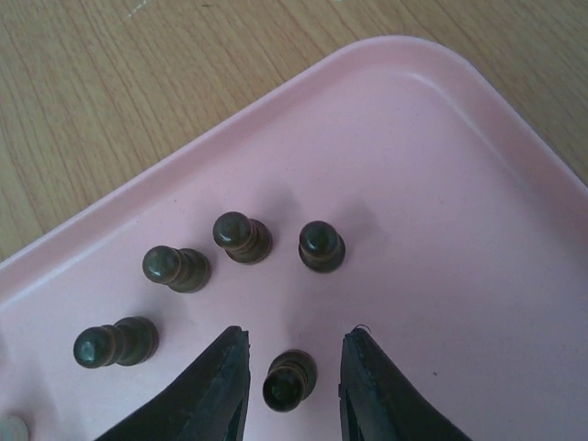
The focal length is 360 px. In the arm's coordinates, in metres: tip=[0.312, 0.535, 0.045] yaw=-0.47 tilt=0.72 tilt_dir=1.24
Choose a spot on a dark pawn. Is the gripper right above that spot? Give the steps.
Dark pawn: at (125, 344)
Where the gripper would land: (307, 341)
Gap right in the image ≈ -0.054 m
Gap up in the image ≈ 0.000 m
Image right, in the arm's axes = (cos(yaw), sin(yaw)) = (cos(-0.47), sin(-0.47)) = (0.892, -0.453)
Image up, in the arm's axes = (-sin(yaw), cos(yaw)) = (0.453, 0.892)
Move = gap right × image right + gap up × image up = -0.054 × (0.892, -0.453) + 0.000 × (0.453, 0.892) = (-0.048, 0.024) m
Goal = tip + move = (0.312, 0.535) + (-0.048, 0.024) = (0.264, 0.559) m
Distance to move = √((-0.048)² + 0.024²) = 0.054 m
Lined up (within 0.02 m)? 0.054 ≥ 0.02, so no
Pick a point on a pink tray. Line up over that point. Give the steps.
Pink tray: at (389, 142)
Where the gripper would land: (307, 341)
Gap right in the image ≈ 0.030 m
Gap up in the image ≈ 0.070 m
Image right, in the arm's axes = (cos(yaw), sin(yaw)) = (cos(-0.47), sin(-0.47)) = (0.892, -0.453)
Image up, in the arm's axes = (-sin(yaw), cos(yaw)) = (0.453, 0.892)
Move = gap right × image right + gap up × image up = 0.030 × (0.892, -0.453) + 0.070 × (0.453, 0.892) = (0.058, 0.049) m
Goal = tip + move = (0.312, 0.535) + (0.058, 0.049) = (0.370, 0.584) m
Distance to move = √(0.058² + 0.049²) = 0.076 m
Lined up already (within 0.02 m)? 0.076 ≥ 0.02, so no
